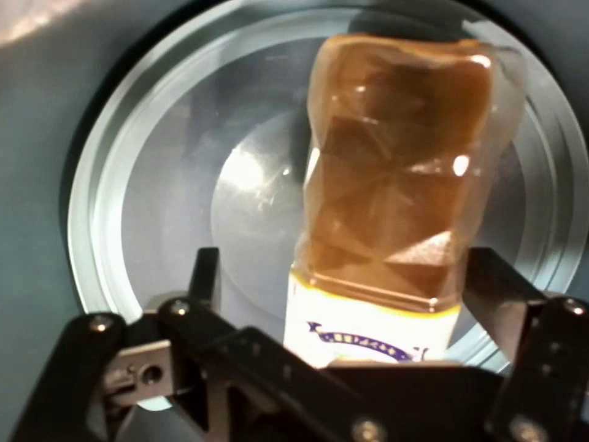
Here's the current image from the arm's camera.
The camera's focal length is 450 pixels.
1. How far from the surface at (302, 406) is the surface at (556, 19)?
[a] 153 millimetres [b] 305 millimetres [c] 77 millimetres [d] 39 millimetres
[a]
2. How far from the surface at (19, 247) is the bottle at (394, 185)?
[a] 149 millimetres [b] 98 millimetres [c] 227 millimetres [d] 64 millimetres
[a]
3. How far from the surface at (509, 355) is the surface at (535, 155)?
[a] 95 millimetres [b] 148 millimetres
[a]
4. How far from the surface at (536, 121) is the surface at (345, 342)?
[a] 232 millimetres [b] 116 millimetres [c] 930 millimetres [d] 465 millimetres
[b]
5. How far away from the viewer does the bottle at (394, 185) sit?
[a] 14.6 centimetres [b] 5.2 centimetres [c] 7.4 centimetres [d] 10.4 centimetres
[a]
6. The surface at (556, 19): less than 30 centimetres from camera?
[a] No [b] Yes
[b]
